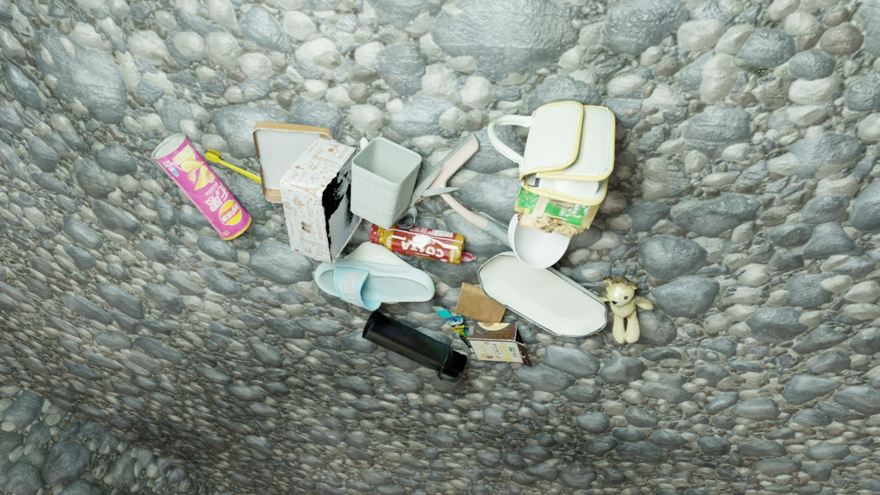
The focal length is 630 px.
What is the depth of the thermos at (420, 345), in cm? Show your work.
Opposite edges: (366, 321), (462, 371)
Actual size across the line of sight ≈ 24.6 cm
Apparent size = √((462 − 366)² + (371 − 321)²) = 108 px
Distance from the camera = focal length × actual size / apparent size = 630 × 24.6 / 108 = 143.5 cm
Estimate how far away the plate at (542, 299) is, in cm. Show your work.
Opposite edges: (485, 263), (602, 329)
Actual size across the line of sight ≈ 25.9 cm
Apparent size = √((602 − 485)² + (329 − 263)²) = 134 px
Distance from the camera = focal length × actual size / apparent size = 630 × 25.9 / 134 = 121.8 cm
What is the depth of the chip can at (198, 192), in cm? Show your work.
Opposite edges: (163, 140), (242, 233)
Actual size across the line of sight ≈ 22.9 cm
Apparent size = √((242 − 163)² + (233 − 140)²) = 122 px
Distance from the camera = focal length × actual size / apparent size = 630 × 22.9 / 122 = 118.3 cm
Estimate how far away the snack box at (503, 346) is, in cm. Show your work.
Opposite edges: (467, 339), (524, 345)
Actual size across the line of sight ≈ 12.3 cm
Apparent size = √((524 − 467)² + (345 − 339)²) = 57 px
Distance from the camera = focal length × actual size / apparent size = 630 × 12.3 / 57 = 135.9 cm
